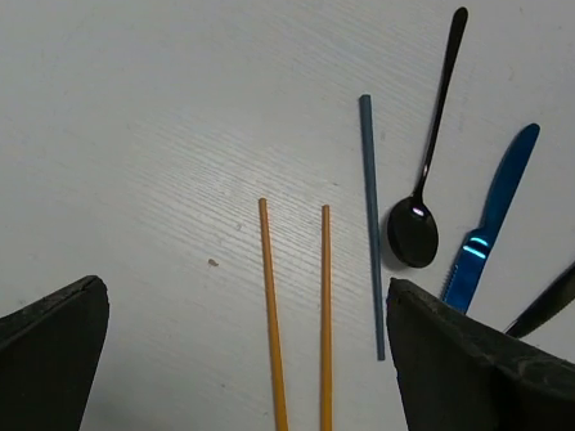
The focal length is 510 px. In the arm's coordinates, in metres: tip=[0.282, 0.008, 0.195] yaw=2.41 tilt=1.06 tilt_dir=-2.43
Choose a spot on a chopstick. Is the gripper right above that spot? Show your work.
Chopstick: at (282, 430)
Where the gripper would land: (195, 303)
Error right in the image ≈ 0.058 m
Error up in the image ≈ -0.081 m
Image right, in the arm's axes = (cos(yaw), sin(yaw)) = (cos(2.41), sin(2.41)) = (-0.744, 0.668)
Image up, in the arm's axes = (-sin(yaw), cos(yaw)) = (-0.668, -0.744)
Move = error right × image right + error up × image up = 0.058 × (-0.744, 0.668) + (-0.081) × (-0.668, -0.744) = (0.011, 0.099) m
Target = tip + move = (0.282, 0.008) + (0.011, 0.099) = (0.293, 0.107) m
Distance to move = √(0.011² + 0.099²) = 0.100 m
Lined up (within 0.02 m)? 0.100 ≥ 0.02, so no
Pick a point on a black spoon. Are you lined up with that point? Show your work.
Black spoon: at (410, 224)
Where the gripper would land: (195, 303)
Error right in the image ≈ 0.144 m
Error up in the image ≈ 0.055 m
Image right, in the arm's axes = (cos(yaw), sin(yaw)) = (cos(2.41), sin(2.41)) = (-0.744, 0.668)
Image up, in the arm's axes = (-sin(yaw), cos(yaw)) = (-0.668, -0.744)
Move = error right × image right + error up × image up = 0.144 × (-0.744, 0.668) + 0.055 × (-0.668, -0.744) = (-0.144, 0.055) m
Target = tip + move = (0.282, 0.008) + (-0.144, 0.055) = (0.138, 0.063) m
Distance to move = √((-0.144)² + 0.055²) = 0.154 m
Lined up (within 0.02 m)? 0.154 ≥ 0.02, so no
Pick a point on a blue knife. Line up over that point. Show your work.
Blue knife: at (466, 273)
Where the gripper would land: (195, 303)
Error right in the image ≈ 0.190 m
Error up in the image ≈ 0.023 m
Image right, in the arm's axes = (cos(yaw), sin(yaw)) = (cos(2.41), sin(2.41)) = (-0.744, 0.668)
Image up, in the arm's axes = (-sin(yaw), cos(yaw)) = (-0.668, -0.744)
Move = error right × image right + error up × image up = 0.190 × (-0.744, 0.668) + 0.023 × (-0.668, -0.744) = (-0.157, 0.110) m
Target = tip + move = (0.282, 0.008) + (-0.157, 0.110) = (0.125, 0.118) m
Distance to move = √((-0.157)² + 0.110²) = 0.192 m
Lined up before the move (within 0.02 m)? 0.192 ≥ 0.02, so no
